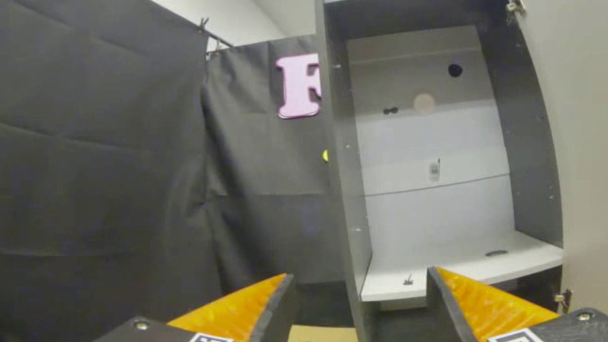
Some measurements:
Judge whether point 400,252 lies more than 500 mm away from the camera.
[A] Yes
[B] No
[A] Yes

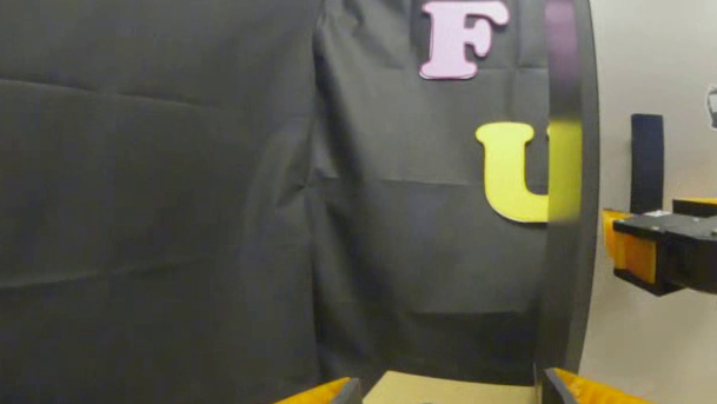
Judge whether point 310,39 lies more than 2100 mm away from the camera.
[A] No
[B] Yes
[A] No

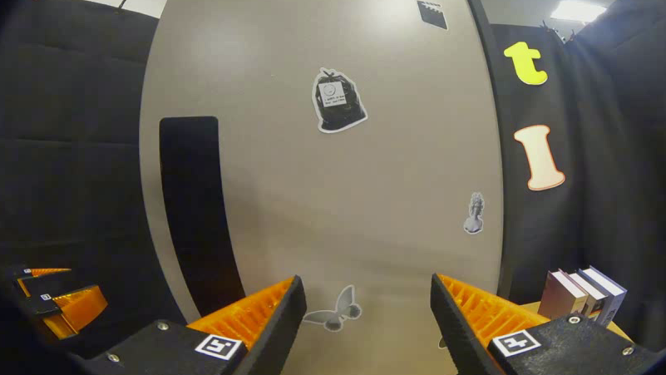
Judge whether point 529,140 lies more than 480 mm away from the camera.
[A] No
[B] Yes
[B] Yes

